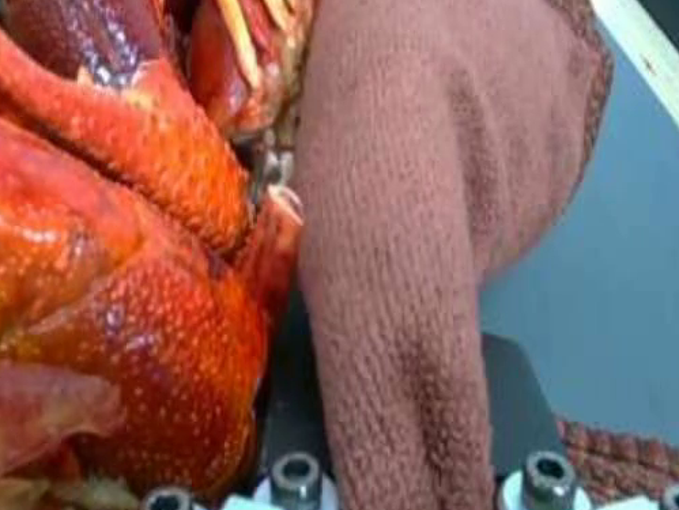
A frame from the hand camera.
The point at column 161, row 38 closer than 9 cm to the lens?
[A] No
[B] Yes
A
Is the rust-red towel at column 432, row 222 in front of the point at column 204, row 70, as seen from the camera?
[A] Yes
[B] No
A
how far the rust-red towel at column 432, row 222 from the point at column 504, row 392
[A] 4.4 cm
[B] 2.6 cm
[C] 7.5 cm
B
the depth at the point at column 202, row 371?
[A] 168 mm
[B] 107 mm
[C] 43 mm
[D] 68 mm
B
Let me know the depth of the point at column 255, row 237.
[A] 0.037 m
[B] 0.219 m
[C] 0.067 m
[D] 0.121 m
D
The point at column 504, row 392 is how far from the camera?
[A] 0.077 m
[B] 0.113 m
B
